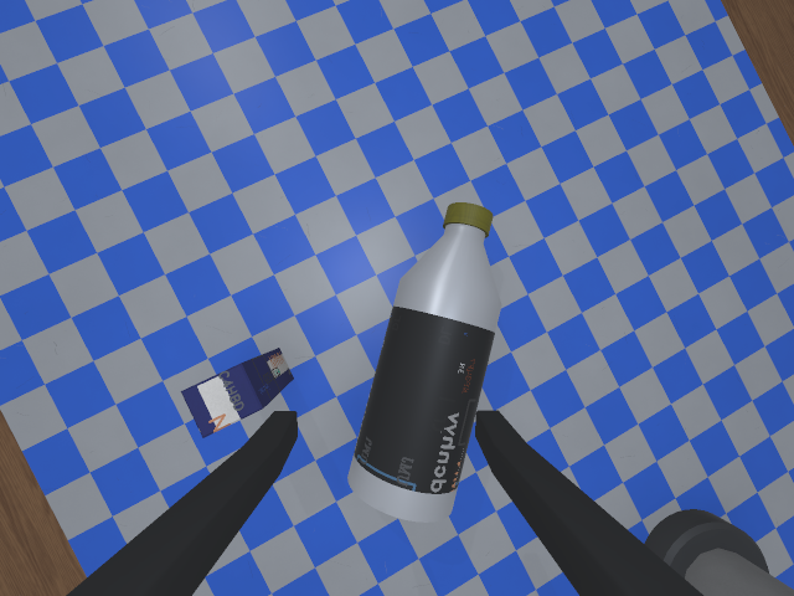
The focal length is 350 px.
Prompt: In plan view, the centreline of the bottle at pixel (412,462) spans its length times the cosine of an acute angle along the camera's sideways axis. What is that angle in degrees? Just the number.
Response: 75

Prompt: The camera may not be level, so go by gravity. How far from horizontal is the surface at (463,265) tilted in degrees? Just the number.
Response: 30

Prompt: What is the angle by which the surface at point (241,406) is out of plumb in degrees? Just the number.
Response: 90

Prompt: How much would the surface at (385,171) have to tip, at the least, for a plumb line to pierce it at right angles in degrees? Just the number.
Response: 0

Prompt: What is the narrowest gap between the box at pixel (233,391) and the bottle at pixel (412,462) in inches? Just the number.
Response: 2.0

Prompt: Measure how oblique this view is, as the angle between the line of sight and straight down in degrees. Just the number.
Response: 7

